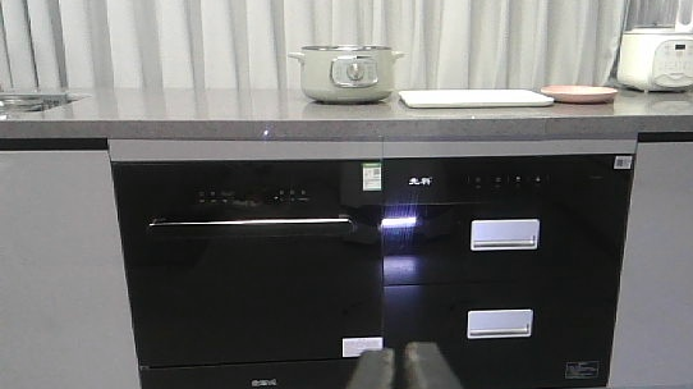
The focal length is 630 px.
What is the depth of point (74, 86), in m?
1.946
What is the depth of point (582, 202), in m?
1.516
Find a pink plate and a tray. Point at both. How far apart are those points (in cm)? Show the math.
Pink plate: pixel (578, 92), depth ≈ 168.8 cm
Tray: pixel (476, 99), depth ≈ 168.1 cm
Offset in the image plane ≈ 27.2 cm
Depth offset = 168.8 - 168.1 = 0.7 cm
Straight-line distance = √(offset in the image plane² + depth offset²) = √(27.2² + 0.7²) = 27.2 cm
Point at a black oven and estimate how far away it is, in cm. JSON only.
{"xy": [244, 282], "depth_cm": 149.9}
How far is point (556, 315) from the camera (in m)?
1.610
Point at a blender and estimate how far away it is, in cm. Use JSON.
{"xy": [664, 26], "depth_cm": 190.6}
